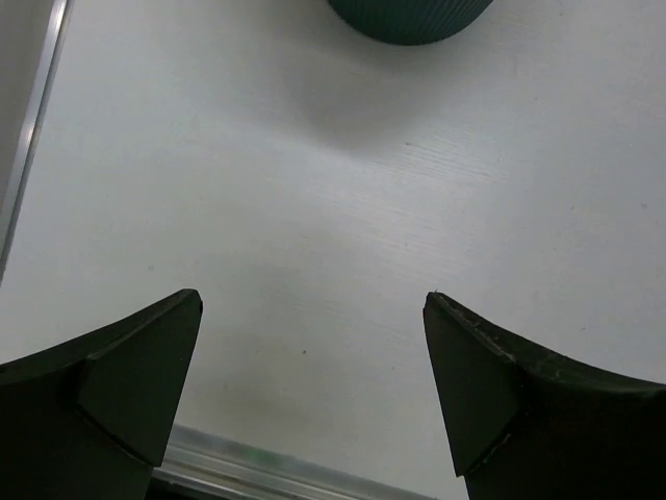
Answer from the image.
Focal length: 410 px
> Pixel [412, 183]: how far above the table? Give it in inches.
0.0
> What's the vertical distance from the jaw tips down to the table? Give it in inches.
7.9
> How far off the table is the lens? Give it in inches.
13.7
